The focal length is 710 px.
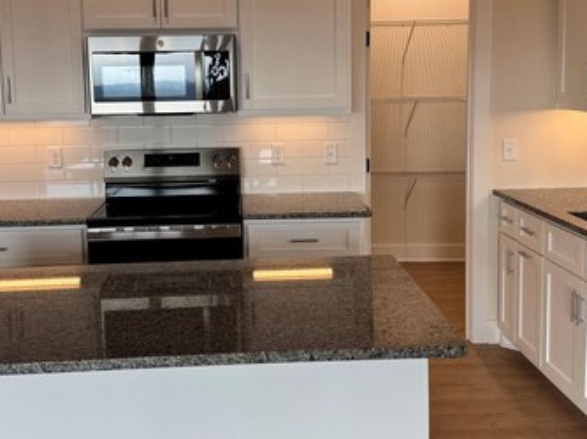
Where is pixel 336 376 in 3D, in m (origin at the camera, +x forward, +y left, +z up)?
(1.72, -0.10, -0.37)

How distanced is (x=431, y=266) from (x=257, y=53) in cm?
300

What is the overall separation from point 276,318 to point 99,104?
197cm

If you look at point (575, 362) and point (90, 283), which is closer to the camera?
point (90, 283)

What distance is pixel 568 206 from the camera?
133 inches

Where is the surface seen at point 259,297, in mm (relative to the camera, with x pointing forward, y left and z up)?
(1925, 94, -208)

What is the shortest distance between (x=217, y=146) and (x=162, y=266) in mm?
1586

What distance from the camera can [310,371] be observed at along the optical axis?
1714 mm

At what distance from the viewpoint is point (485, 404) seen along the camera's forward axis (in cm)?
336

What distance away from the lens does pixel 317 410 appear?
1.73 meters

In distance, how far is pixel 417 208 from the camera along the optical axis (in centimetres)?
592

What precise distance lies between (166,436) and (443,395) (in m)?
2.03

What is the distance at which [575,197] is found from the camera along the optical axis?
3.62m

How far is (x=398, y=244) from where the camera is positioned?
5.97 m

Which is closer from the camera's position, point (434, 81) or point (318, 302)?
point (318, 302)

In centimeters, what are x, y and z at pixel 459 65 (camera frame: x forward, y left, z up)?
(567, -133, 124)

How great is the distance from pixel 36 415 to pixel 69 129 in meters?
2.32

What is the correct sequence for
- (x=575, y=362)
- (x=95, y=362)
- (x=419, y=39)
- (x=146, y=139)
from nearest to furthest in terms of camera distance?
1. (x=95, y=362)
2. (x=575, y=362)
3. (x=146, y=139)
4. (x=419, y=39)

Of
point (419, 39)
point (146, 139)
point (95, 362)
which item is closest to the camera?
point (95, 362)

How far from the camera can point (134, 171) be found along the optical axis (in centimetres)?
371

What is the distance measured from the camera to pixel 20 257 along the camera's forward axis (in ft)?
10.8

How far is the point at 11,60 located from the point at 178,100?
33.5 inches

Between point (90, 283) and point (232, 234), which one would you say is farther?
point (232, 234)
